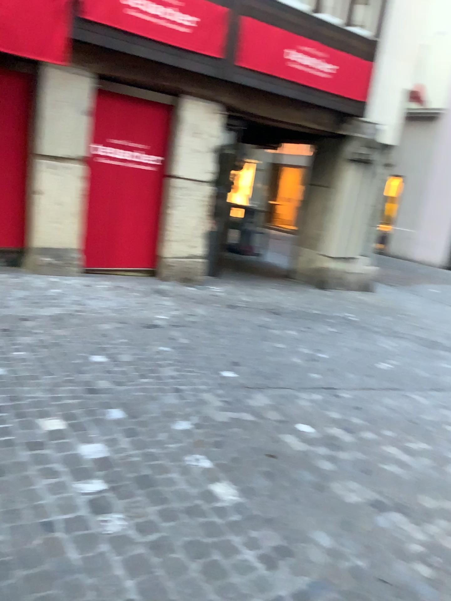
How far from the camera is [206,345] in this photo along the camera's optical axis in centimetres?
434

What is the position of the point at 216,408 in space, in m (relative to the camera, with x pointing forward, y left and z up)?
(3.13, 0.05, -0.72)

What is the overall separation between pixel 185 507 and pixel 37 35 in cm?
395

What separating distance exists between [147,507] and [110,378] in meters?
1.32

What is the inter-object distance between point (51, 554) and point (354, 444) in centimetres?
192

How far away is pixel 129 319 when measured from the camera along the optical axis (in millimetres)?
4543

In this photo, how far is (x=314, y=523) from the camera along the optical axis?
2.15 metres

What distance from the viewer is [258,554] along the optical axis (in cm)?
189

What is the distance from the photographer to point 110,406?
285 centimetres

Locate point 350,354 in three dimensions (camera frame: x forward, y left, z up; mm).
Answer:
(4957, -1246, -603)

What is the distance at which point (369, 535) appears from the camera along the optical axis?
2143 mm

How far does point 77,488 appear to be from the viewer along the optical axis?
2053mm

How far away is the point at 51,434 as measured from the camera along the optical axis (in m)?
2.43

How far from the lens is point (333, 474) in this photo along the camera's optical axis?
8.53 ft

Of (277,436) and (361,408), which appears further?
(361,408)

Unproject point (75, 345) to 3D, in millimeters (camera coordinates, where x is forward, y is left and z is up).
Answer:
(3668, 1100, -377)

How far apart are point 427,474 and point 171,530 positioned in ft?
5.42

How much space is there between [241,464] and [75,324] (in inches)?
84.8

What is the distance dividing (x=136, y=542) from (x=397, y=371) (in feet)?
11.6
